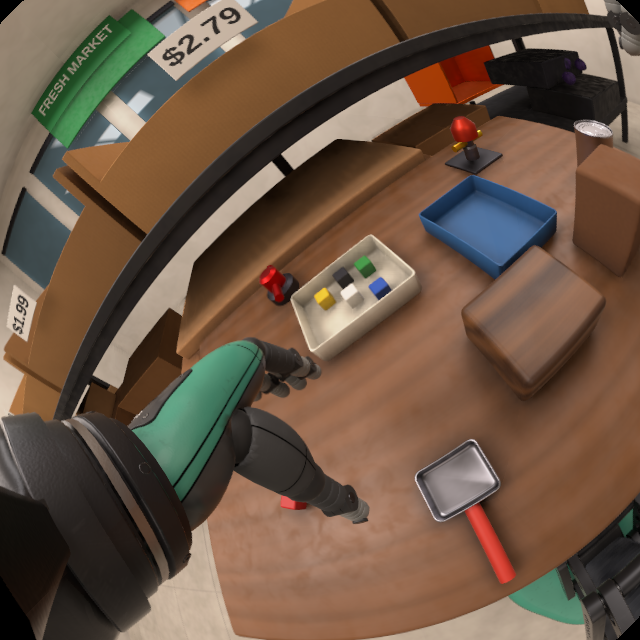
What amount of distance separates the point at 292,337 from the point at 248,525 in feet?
1.063

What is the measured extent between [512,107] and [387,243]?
189.7 centimetres

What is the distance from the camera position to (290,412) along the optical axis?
14.68 inches

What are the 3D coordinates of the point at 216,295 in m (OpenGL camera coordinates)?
(-0.292, 0.069, -0.700)

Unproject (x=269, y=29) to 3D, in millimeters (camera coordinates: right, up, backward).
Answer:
(-126, 725, -355)

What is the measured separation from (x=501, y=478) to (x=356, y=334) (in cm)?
25.9

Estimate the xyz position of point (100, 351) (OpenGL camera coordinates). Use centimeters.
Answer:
(-70.7, -10.1, -63.5)

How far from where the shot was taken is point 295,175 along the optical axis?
92.0 cm

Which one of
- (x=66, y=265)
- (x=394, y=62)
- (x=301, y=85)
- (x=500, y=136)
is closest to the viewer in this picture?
(x=394, y=62)

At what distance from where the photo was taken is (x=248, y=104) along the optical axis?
0.488 meters

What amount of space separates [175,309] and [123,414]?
2736 millimetres

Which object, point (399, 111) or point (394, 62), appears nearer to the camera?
point (394, 62)

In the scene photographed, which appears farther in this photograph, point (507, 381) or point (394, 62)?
point (394, 62)

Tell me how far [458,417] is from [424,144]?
1.110 metres

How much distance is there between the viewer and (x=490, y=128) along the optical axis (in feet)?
1.485

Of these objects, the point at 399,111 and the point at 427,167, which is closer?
the point at 427,167

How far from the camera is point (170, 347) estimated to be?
1.279m

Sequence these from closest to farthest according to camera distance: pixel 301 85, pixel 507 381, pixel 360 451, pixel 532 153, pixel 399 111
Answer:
pixel 507 381
pixel 360 451
pixel 532 153
pixel 301 85
pixel 399 111

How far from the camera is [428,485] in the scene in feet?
0.703

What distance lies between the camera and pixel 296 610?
0.183 metres

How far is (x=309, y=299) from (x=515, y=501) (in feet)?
1.413

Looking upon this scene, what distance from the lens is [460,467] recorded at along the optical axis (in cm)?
20.6

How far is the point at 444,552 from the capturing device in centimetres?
16.3
